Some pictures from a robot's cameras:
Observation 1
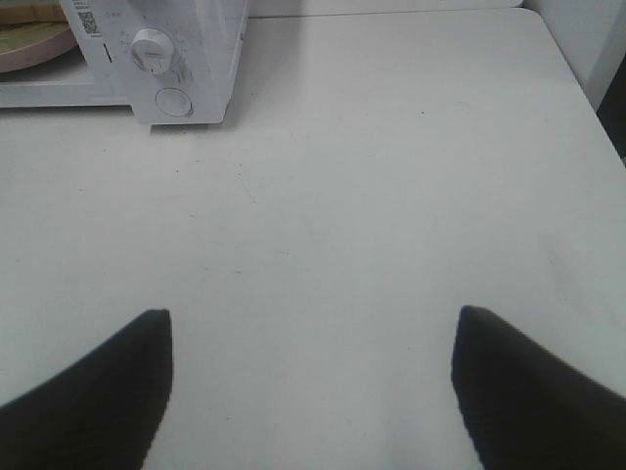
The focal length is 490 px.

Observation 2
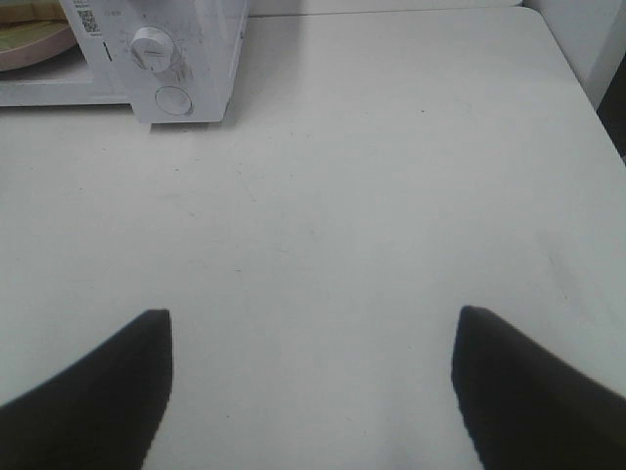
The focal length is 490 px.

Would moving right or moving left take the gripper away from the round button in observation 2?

right

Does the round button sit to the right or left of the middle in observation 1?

left

